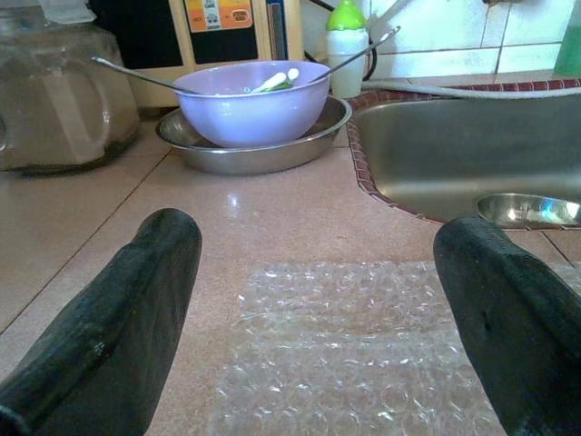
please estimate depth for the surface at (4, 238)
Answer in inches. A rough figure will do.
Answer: 10 in
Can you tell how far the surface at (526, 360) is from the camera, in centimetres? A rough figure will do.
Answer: 7 cm
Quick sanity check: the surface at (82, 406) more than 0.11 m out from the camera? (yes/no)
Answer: no
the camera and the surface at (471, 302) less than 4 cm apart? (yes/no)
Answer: no
